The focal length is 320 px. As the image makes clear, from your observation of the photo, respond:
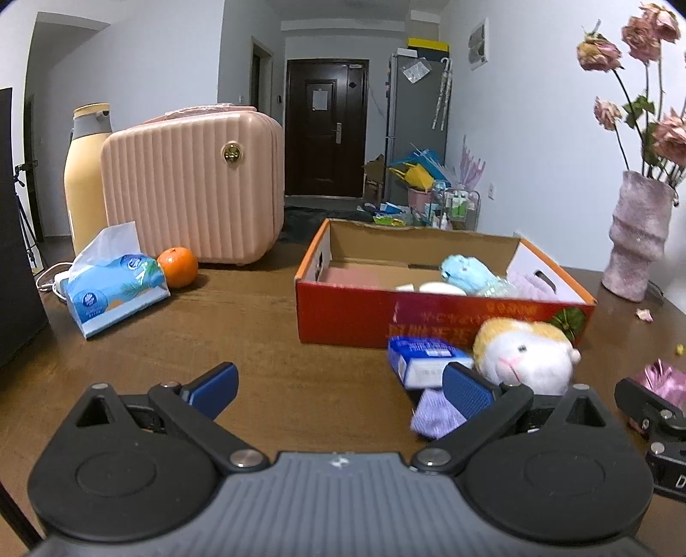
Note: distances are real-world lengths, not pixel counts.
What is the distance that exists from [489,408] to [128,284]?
1.278ft

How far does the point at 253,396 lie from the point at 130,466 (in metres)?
0.215

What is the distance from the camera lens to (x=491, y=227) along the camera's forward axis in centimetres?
169.6

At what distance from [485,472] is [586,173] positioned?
1.190m

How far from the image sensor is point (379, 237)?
1.625ft

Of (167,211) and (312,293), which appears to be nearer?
(312,293)

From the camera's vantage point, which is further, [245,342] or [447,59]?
[447,59]

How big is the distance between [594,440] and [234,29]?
130.13 inches

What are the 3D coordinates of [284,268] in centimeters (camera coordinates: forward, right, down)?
(48.6, -8.7, -2.7)

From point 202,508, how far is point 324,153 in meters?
4.814

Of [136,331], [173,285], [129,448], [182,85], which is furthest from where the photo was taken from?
[182,85]

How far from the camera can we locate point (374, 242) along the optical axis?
0.499m

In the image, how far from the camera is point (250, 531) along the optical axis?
3.8 centimetres

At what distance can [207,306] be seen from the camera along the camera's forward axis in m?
0.376

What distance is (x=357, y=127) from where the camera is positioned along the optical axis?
165.90 inches

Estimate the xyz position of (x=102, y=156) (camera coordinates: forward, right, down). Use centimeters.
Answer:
(38.4, -38.9, -21.1)

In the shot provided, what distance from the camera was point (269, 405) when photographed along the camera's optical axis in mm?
246

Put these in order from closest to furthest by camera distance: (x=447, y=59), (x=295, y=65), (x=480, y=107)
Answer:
(x=480, y=107), (x=447, y=59), (x=295, y=65)

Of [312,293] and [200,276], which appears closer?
[312,293]

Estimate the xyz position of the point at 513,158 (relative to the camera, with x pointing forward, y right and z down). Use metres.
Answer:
(1.379, 0.885, -0.656)

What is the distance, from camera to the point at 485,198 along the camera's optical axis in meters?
1.792

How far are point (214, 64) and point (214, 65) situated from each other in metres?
0.014

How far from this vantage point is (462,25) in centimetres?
184.2
